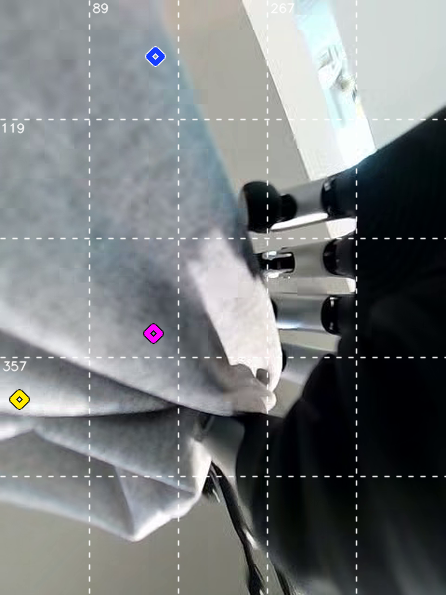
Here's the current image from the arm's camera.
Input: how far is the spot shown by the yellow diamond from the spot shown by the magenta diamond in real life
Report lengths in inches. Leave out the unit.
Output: 1.2
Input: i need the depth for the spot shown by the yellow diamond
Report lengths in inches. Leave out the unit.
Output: 2.4
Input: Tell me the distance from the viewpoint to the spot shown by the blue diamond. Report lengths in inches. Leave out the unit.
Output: 2.0
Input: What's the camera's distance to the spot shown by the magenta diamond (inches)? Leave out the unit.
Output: 2.7
